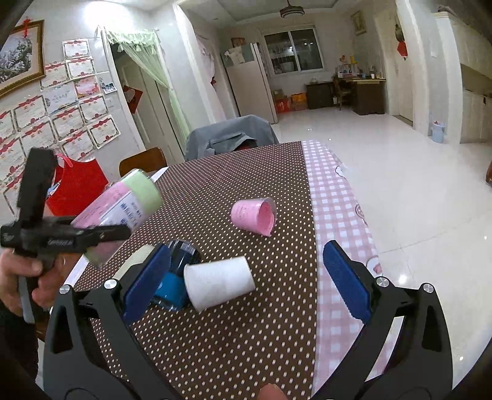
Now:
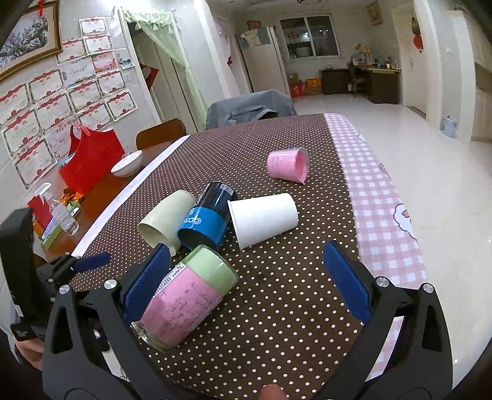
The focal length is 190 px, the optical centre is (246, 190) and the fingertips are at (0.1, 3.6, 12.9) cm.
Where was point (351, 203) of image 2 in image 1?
[317, 260]
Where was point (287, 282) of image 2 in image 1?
[243, 342]
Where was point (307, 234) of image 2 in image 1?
[267, 295]
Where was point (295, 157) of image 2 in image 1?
[259, 209]
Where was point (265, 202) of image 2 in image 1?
[221, 268]
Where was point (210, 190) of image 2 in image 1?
[173, 250]
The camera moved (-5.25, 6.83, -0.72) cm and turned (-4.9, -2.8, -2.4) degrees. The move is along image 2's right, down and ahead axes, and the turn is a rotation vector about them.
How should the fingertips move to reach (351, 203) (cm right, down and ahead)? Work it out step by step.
Same point in image 1: (317, 260)
Lens distortion: too large to triangulate
Depth by eye ≈ 27.6 cm
Right of the camera ≈ 17.2 cm
Down from the camera ≈ 2.1 cm
From the fingertips = (right, down, depth) − fingertips = (17.2, 2.1, 27.6) − (0.1, 3.6, 12.9) = (17.1, -1.5, 14.7) cm
Would closing now pinch that exact spot? no
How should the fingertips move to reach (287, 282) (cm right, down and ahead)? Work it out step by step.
Same point in image 1: (243, 342)
Lens distortion: too large to triangulate
Depth by eye ≈ 21.0 cm
Right of the camera ≈ 5.1 cm
Down from the camera ≈ 11.2 cm
From the fingertips = (right, down, depth) − fingertips = (5.1, 11.2, 21.0) − (0.1, 3.6, 12.9) = (5.0, 7.6, 8.1) cm
Would closing now pinch that exact spot? no
